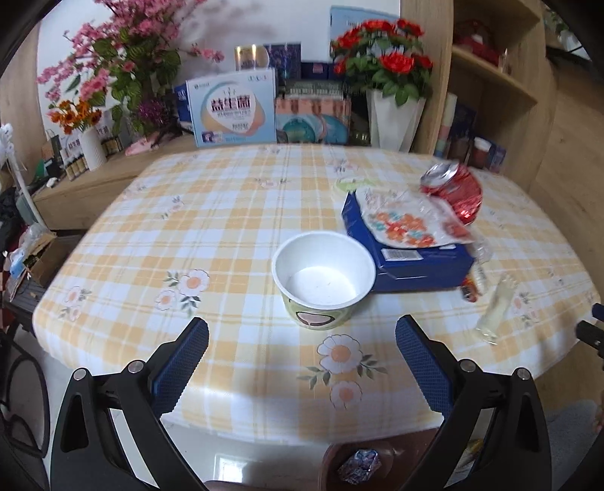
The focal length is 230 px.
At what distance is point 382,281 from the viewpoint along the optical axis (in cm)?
20.9

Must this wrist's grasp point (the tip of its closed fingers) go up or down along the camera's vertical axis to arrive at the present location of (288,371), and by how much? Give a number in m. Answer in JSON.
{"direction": "down", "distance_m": 0.067}

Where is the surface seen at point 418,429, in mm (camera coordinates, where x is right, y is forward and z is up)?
(107, 144, -161)

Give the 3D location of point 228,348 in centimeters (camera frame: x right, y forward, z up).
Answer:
(-6.5, 19.1, -8.8)

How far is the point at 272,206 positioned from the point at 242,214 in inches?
1.91

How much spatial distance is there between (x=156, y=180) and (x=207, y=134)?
28.9 cm

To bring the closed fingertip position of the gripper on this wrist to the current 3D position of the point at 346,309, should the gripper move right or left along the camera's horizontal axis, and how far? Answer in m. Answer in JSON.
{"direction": "right", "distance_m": 0.037}

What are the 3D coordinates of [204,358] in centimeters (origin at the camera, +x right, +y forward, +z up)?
(-8.7, 18.1, -9.7)

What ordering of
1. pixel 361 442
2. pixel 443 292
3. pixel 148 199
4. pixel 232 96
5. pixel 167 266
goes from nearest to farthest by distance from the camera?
pixel 361 442 → pixel 443 292 → pixel 167 266 → pixel 148 199 → pixel 232 96

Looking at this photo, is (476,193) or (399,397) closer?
(399,397)

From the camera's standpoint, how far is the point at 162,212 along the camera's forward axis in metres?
0.342

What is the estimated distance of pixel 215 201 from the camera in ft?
1.184

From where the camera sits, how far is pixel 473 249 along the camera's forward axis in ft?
0.884

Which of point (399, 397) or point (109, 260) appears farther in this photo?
point (109, 260)

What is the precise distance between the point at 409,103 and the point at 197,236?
0.583 meters

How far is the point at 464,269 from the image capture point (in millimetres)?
202

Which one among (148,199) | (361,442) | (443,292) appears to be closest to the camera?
(361,442)

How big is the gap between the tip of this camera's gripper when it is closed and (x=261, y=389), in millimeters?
92

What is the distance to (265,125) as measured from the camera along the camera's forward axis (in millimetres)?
612

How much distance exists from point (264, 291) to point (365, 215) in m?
0.138

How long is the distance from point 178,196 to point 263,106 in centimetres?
38.7

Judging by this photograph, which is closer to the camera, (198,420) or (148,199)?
(198,420)

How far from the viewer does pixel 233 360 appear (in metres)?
0.183

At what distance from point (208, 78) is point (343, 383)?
29.88 inches

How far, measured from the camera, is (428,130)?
0.530 metres

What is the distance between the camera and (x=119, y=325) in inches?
7.59

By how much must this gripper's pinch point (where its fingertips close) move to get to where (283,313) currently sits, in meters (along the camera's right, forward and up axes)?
(-0.016, 0.089, -0.025)
